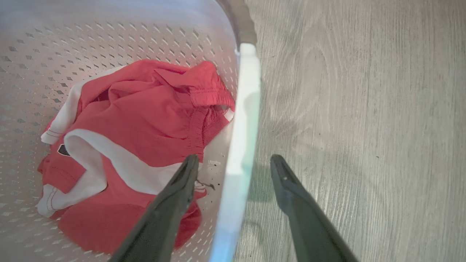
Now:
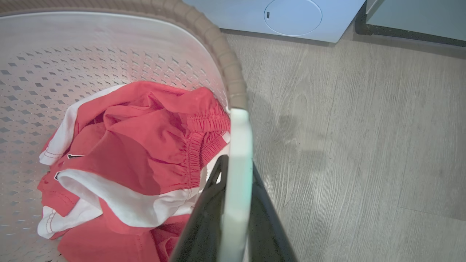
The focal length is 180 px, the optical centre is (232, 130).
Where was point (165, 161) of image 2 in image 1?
moved
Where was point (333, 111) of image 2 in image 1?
[373, 72]
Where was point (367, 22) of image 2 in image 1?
out of view
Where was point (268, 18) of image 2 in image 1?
out of view
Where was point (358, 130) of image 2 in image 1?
[421, 104]
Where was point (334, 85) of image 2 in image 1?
[368, 30]
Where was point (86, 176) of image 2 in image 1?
moved
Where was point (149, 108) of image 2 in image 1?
moved
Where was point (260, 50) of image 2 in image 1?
out of view
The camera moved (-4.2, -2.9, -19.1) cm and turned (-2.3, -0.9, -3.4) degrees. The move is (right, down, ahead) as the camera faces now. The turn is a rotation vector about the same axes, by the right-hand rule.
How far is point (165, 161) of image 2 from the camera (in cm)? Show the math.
Match in image 1: it moved, so can't triangulate
Depth by eye ≈ 17.6 cm
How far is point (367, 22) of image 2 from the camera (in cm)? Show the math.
Match in image 1: out of view, so can't triangulate
Depth by eye ≈ 33.0 cm
